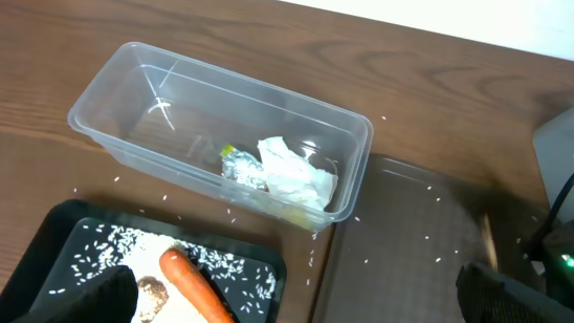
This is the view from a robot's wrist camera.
Give the pixel coordinates of a small wrapper. (Use 'skip' if it's out of view.) Answer: (236, 163)
what is distance of point (149, 255) to the camera
Answer in a sentence. Answer: The photo places point (149, 255) at a depth of 401 millimeters.
How much distance separates the camera from the black tray at pixel (50, 238)? Answer in a sentence. (Use 'skip' if it's out of view.) Answer: Looking through the camera, the black tray at pixel (50, 238) is about 383 millimeters away.
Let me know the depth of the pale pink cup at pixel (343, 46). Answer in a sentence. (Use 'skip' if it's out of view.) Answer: skip
